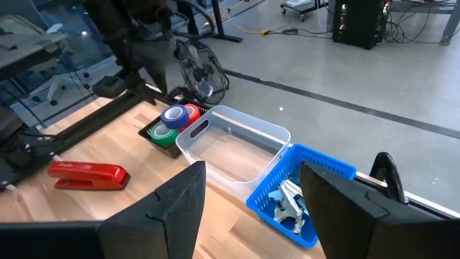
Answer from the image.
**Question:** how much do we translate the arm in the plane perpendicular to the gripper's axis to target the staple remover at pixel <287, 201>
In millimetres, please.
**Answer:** right 72; down 177

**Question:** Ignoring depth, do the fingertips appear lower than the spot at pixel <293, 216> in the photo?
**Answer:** no

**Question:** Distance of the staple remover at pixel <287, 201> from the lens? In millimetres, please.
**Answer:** 362

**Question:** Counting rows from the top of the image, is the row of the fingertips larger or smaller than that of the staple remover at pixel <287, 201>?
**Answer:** smaller

